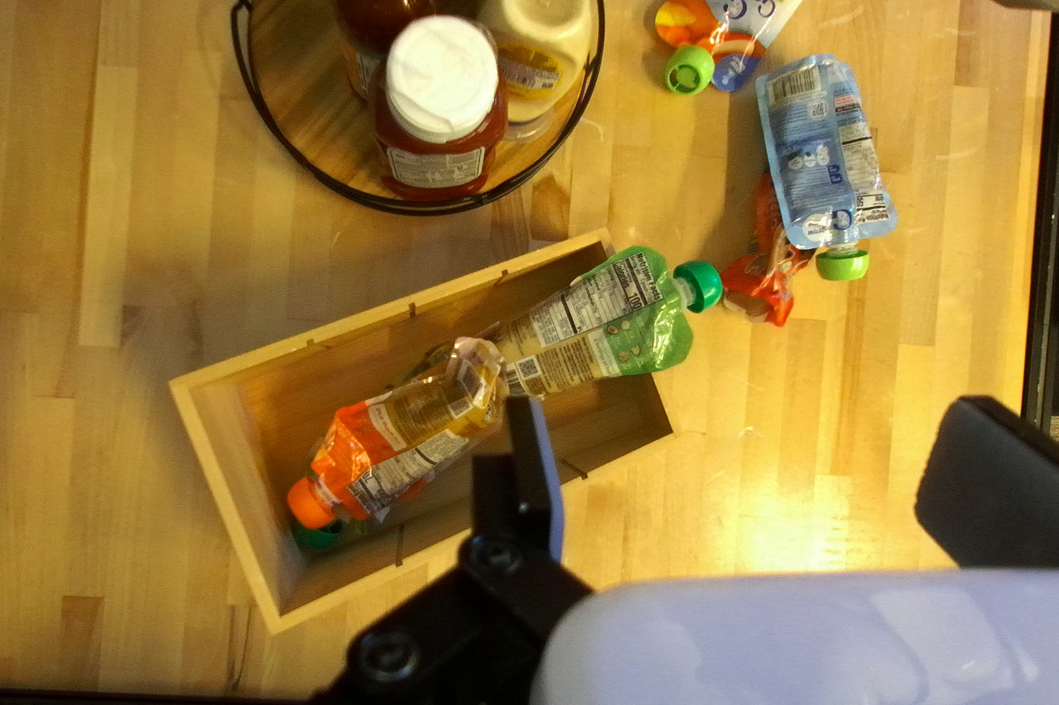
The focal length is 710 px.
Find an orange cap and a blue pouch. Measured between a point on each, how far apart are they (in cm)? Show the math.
Orange cap: pixel (312, 512), depth ≈ 42.8 cm
Blue pouch: pixel (836, 203), depth ≈ 45.8 cm
Gap across the image ≈ 38.7 cm
Depth gap = 45.8 - 42.8 = 3.0 cm
Distance = √(gap across the image² + depth gap²) = √(38.7² + 3.0²) = 38.8 cm
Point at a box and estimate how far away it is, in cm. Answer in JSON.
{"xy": [258, 401], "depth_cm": 48.5}
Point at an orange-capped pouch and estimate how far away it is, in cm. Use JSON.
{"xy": [760, 273], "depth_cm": 48.7}
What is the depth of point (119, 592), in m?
0.495
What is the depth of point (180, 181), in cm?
49.3
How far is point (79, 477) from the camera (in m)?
0.492
